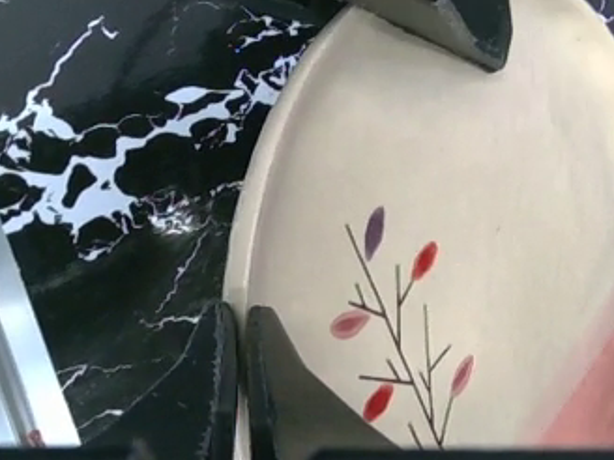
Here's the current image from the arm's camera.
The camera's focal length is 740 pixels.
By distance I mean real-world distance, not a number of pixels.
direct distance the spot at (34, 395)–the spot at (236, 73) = 0.14 m
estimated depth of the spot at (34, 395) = 0.26 m
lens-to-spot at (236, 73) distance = 0.29 m
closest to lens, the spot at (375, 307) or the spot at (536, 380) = the spot at (375, 307)
